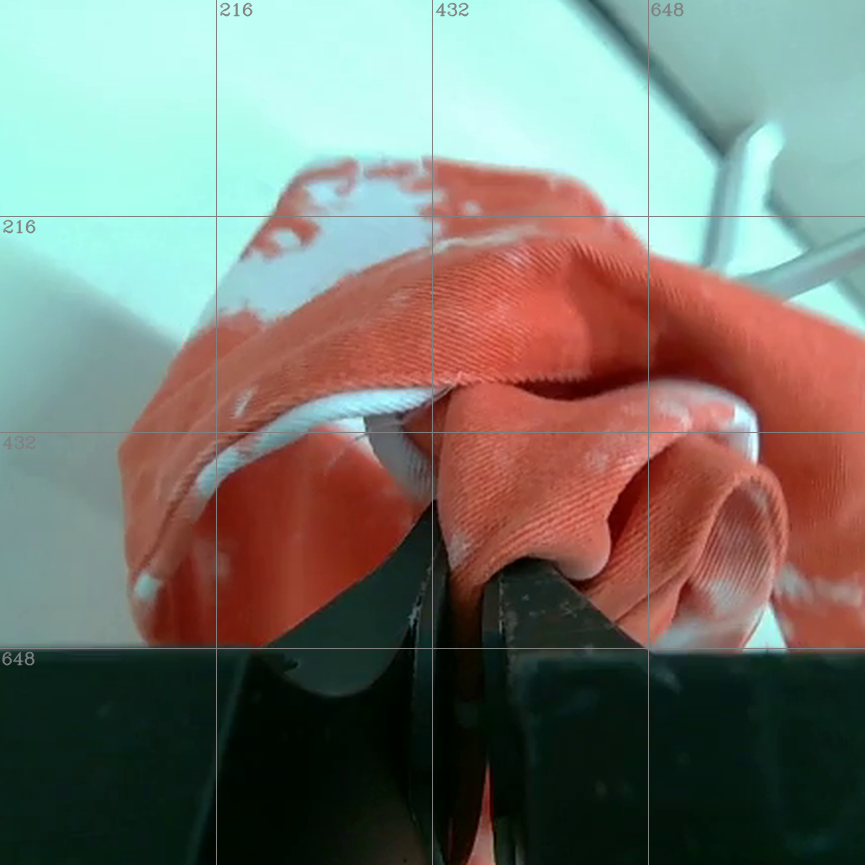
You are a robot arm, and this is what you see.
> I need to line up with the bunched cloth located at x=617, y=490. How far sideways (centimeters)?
Right 2.4 cm
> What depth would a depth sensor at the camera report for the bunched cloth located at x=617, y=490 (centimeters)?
12.1 cm
